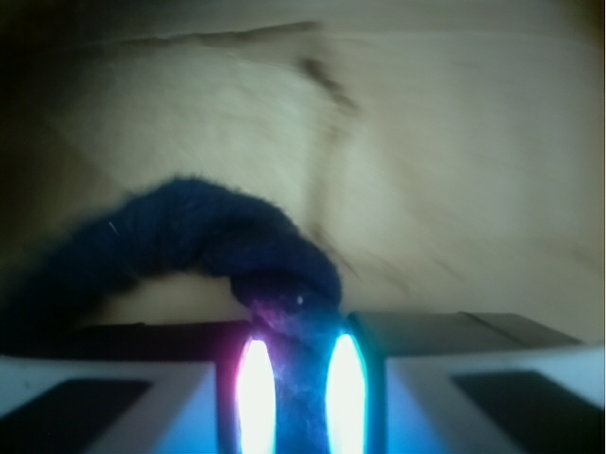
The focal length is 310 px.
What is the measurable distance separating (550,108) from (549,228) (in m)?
0.04

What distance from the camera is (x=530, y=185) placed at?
0.10 meters

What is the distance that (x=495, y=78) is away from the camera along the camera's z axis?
0.10 m

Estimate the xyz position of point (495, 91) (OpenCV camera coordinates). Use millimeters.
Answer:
(69, -47, 98)

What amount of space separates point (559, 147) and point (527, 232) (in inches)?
1.27

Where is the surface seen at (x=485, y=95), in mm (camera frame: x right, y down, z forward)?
(65, -45, 98)

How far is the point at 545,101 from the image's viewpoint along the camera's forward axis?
0.10m

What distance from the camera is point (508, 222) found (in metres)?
0.10

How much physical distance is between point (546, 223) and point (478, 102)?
4.5cm

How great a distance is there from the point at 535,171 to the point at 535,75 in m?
0.04

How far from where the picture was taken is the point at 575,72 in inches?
3.89

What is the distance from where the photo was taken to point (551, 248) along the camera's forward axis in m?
0.10

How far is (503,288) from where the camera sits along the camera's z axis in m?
0.09

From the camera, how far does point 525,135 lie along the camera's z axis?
97 millimetres

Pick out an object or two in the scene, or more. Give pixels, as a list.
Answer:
- blue rope (190, 228)
